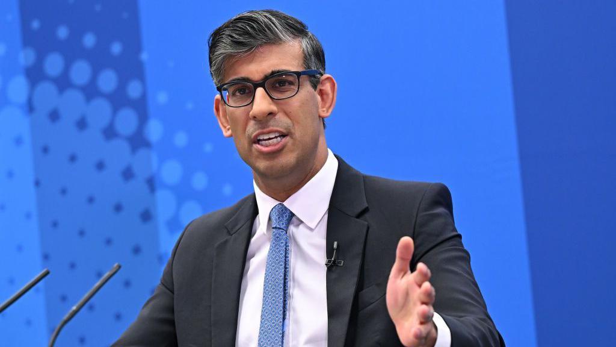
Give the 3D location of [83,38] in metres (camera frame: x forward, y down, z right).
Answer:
(6.38, -0.62, -1.03)

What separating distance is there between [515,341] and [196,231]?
1.45 metres

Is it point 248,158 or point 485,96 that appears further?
point 485,96

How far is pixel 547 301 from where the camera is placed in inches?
197

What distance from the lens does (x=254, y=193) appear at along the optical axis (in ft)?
13.7

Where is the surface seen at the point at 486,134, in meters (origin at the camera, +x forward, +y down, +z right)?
(5.17, -0.15, 0.67)

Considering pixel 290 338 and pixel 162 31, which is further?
pixel 162 31

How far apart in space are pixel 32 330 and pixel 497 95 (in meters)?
2.59

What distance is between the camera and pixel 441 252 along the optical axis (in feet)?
11.5

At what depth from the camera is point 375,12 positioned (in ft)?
18.0

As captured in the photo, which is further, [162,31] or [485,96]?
[162,31]

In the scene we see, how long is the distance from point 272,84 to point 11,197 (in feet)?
9.86

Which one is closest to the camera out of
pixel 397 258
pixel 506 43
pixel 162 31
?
pixel 397 258

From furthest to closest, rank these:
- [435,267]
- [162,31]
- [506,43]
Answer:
[162,31] > [506,43] > [435,267]

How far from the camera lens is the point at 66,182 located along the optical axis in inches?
252

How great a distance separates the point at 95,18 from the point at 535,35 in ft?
7.27

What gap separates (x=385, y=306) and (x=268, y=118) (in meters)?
0.65

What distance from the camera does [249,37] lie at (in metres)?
3.86

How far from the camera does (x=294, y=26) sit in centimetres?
398

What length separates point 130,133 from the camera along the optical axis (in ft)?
20.4

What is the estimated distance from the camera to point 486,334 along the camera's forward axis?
3170mm

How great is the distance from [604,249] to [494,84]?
29.2 inches

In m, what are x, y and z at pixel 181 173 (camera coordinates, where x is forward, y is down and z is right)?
(6.05, 0.00, -0.55)
